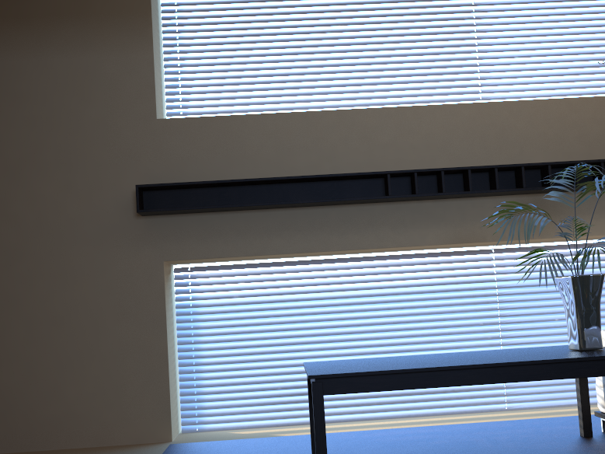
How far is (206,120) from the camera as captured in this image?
219 inches

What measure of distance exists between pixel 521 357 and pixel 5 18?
4.67 m

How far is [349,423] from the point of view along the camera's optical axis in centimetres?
557

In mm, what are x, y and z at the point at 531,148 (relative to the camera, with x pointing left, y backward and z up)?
(-1858, -5604, 638)

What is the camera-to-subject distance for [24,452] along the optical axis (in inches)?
205

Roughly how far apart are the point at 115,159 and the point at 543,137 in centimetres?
345

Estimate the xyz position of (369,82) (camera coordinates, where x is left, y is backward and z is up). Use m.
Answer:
(-0.58, -6.00, 1.24)

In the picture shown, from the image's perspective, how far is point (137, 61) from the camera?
559 centimetres

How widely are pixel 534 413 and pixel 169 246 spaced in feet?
10.6

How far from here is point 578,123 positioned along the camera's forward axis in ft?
18.5

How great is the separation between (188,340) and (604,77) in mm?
4258

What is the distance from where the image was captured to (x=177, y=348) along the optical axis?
581cm

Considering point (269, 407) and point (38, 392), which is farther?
point (269, 407)

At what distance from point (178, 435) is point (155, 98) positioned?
2.71 m

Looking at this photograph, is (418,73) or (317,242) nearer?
(317,242)

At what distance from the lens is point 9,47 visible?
5579 mm

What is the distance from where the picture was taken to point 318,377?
12.1ft

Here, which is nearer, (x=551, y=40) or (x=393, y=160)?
(x=393, y=160)

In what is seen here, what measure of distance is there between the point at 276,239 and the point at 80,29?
2.30 meters

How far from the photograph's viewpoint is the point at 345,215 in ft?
18.0

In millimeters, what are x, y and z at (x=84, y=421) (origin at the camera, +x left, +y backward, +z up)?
(1681, -5253, -1498)
